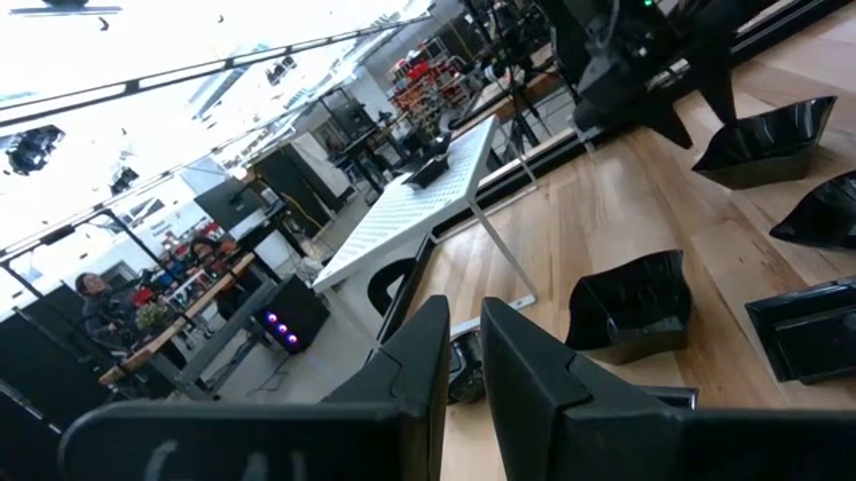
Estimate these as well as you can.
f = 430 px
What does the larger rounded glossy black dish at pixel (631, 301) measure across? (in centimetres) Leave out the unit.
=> 8.8
